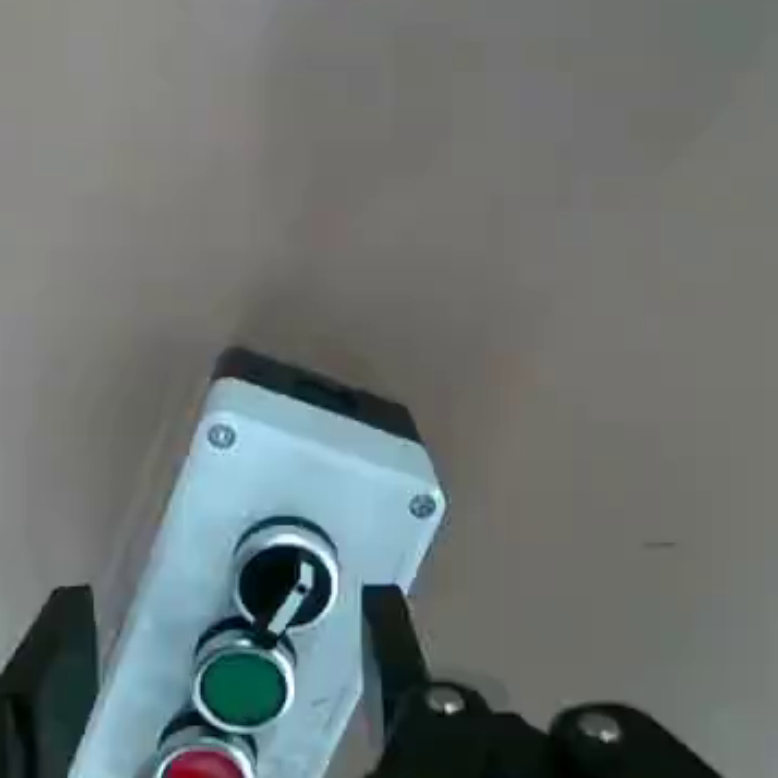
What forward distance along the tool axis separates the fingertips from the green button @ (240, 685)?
In the gripper's forward direction, the gap from the tips to the green button @ (240, 685) measures 5.1 centimeters.

